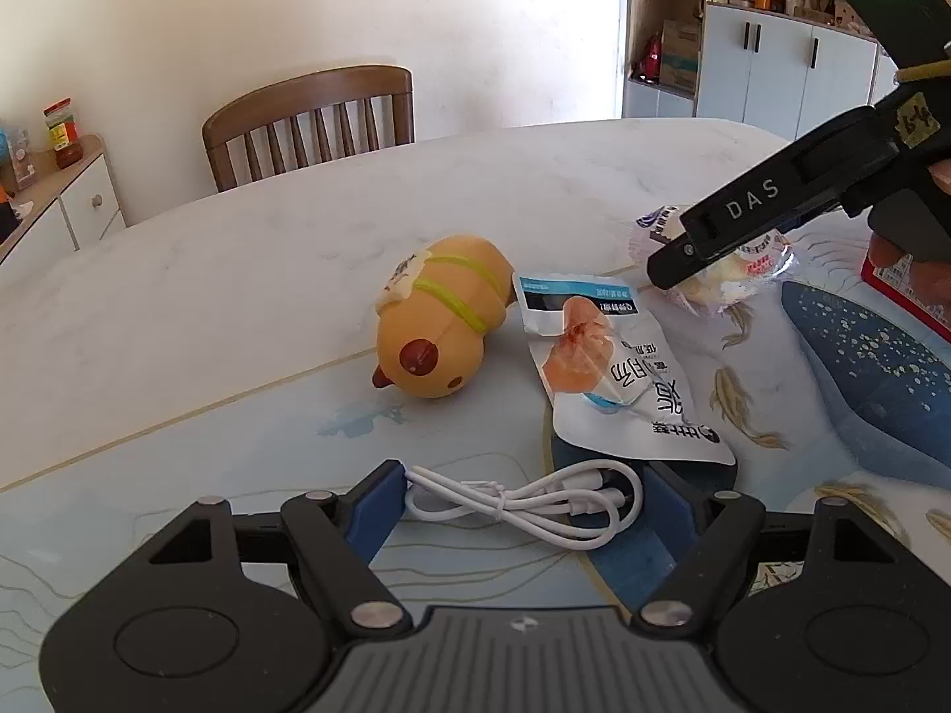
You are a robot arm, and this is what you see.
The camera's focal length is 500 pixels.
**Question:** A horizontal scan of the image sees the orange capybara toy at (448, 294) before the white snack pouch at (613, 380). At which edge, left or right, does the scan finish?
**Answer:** right

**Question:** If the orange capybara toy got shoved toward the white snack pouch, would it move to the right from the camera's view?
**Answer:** yes

